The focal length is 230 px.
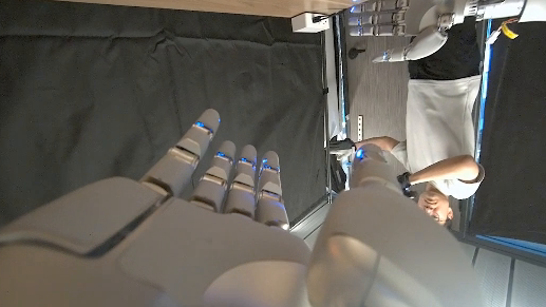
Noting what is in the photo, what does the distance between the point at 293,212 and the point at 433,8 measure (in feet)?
2.90

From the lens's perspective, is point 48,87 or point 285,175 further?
point 285,175

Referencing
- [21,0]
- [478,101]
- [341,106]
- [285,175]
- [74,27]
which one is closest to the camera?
[21,0]

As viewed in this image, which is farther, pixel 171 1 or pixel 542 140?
pixel 542 140

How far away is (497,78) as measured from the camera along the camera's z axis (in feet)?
4.57

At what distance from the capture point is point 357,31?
543 millimetres

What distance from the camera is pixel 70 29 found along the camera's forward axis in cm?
50.9

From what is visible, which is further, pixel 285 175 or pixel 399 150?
pixel 399 150

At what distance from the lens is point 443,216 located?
1.20 meters

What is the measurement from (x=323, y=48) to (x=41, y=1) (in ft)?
3.23

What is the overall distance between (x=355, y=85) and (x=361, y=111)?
0.701ft

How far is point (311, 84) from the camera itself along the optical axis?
1101 mm

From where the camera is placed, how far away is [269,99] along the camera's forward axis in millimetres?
935

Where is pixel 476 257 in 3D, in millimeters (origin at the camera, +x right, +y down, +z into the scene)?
(1380, 655, 1508)

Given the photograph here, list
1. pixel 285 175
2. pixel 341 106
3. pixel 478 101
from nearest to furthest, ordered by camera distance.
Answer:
pixel 285 175 < pixel 478 101 < pixel 341 106

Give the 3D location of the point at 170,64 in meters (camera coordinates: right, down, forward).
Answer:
(-0.277, -0.223, 0.657)

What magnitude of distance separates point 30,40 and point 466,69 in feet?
4.66

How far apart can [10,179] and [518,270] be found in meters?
2.27

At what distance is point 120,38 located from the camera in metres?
0.57

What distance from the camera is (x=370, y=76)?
6.328 ft

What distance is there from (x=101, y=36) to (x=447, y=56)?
4.131ft

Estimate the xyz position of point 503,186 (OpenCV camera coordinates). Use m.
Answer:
(1.522, 0.201, 1.471)

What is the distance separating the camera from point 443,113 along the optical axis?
1130 millimetres
